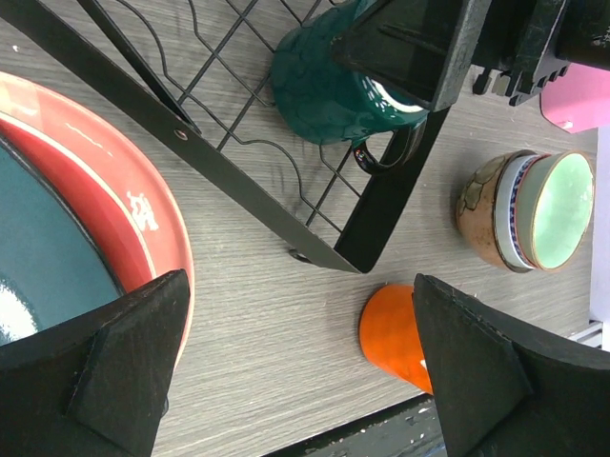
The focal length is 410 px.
the surface at (293, 211) depth estimate	33.7 cm
the surface at (219, 84) camera range	29.5 cm
more distant of the surface at (124, 162) / the surface at (339, 190)	the surface at (339, 190)
